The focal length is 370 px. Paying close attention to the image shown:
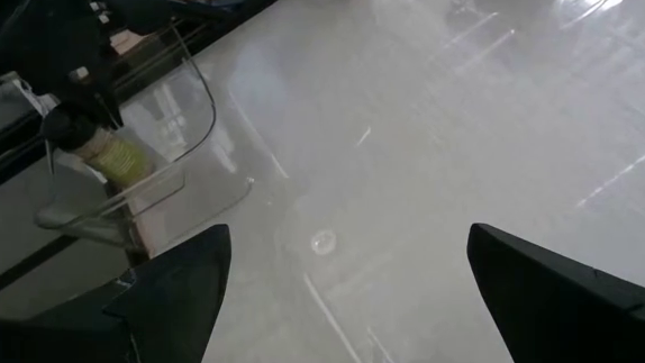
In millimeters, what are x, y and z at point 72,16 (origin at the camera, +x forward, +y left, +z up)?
(272, 188, 124)

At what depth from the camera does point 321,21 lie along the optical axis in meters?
0.483

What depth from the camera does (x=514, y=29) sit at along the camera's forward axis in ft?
1.318

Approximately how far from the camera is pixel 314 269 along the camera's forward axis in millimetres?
329

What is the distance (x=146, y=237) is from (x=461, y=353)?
0.321 meters

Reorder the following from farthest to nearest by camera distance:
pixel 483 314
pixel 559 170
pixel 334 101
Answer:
1. pixel 334 101
2. pixel 559 170
3. pixel 483 314

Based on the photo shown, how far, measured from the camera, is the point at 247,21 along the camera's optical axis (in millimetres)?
522

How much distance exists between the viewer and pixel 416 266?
0.310m

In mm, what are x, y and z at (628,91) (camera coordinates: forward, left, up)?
(337, -286, 84)

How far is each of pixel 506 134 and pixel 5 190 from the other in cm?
62.1

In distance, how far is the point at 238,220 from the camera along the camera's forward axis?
371mm

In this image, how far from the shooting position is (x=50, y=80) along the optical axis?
293 millimetres

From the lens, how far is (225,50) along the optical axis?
0.504 metres

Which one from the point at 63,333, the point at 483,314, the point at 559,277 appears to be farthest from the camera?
the point at 483,314

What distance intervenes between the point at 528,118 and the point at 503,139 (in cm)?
3.4

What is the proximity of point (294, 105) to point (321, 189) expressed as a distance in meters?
0.119

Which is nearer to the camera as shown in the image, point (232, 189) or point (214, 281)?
point (214, 281)

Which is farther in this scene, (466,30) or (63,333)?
(466,30)

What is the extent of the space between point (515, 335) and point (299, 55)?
17.00 inches

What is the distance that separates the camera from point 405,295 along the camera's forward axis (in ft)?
0.988

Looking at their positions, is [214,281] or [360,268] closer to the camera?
[214,281]

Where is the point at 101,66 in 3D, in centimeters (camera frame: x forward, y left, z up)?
(31.4, 19.1, 9.9)
